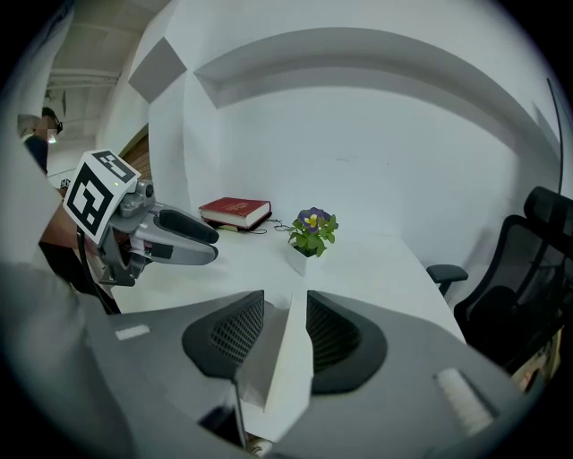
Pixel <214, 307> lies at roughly 0.07 m from the camera.
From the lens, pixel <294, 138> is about 0.45 m away.
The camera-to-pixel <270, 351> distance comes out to 0.15 m.
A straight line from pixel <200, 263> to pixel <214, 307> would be 0.09 m long.
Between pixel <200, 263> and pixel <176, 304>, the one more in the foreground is pixel <200, 263>.
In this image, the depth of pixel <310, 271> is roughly 0.28 m.
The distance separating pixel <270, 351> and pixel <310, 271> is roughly 0.17 m.
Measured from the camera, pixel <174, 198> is 0.48 m away.
